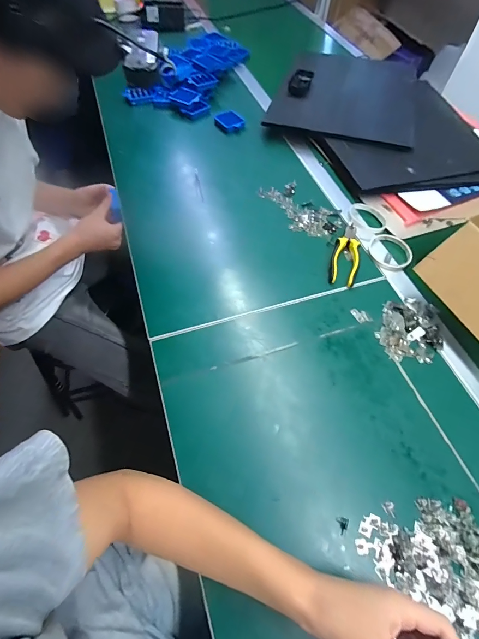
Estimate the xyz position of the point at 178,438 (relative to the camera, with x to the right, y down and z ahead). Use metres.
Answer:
(-0.086, 0.166, 0.450)

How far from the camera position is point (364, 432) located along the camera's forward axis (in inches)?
17.92

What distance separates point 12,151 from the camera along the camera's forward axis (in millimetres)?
572

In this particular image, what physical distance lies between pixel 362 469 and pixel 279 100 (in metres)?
0.927

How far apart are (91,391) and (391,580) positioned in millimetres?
1088

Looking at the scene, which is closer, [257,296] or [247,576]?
[247,576]

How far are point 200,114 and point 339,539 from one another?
98.5 cm

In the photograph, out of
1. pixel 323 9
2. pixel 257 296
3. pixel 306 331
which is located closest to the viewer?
pixel 306 331

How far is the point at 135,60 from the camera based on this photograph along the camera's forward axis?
44.7 cm

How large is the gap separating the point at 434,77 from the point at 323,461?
1.795 meters

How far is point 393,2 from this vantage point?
1.814 metres

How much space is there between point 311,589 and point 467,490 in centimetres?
26.2

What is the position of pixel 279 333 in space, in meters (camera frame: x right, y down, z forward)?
(0.067, 0.024, 0.542)

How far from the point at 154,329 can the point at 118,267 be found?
39.6 cm

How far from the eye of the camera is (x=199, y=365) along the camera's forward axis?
20.05 inches

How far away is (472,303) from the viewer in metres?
0.483

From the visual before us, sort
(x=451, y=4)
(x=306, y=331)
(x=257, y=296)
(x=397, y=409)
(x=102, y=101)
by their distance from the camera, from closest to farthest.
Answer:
(x=397, y=409) → (x=306, y=331) → (x=257, y=296) → (x=102, y=101) → (x=451, y=4)

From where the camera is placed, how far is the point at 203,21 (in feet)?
3.922

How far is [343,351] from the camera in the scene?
0.523 meters

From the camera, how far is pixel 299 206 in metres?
0.700

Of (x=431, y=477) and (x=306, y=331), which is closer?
(x=431, y=477)

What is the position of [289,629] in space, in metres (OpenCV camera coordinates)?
(0.056, 0.343, 0.356)

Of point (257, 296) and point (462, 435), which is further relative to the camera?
point (257, 296)
